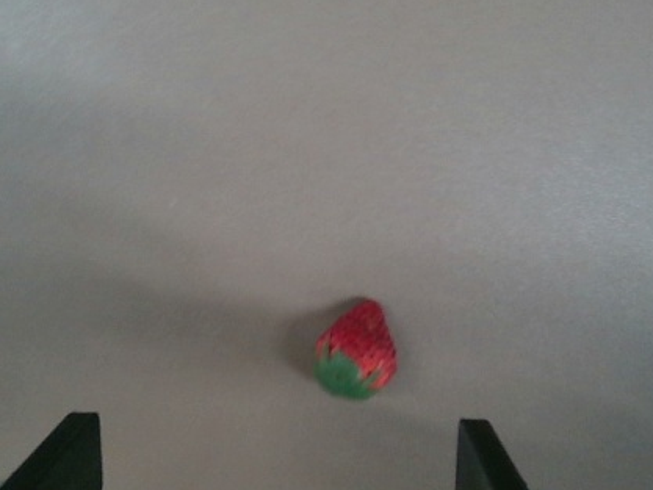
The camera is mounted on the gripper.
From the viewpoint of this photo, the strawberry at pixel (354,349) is 8.6 inches away.
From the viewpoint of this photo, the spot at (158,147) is 9.2 inches away.
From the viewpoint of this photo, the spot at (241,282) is 9.5 inches away.
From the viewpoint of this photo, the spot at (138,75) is 9.1 inches away.
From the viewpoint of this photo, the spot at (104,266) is 9.4 inches away.
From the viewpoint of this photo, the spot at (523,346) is 9.7 inches away.
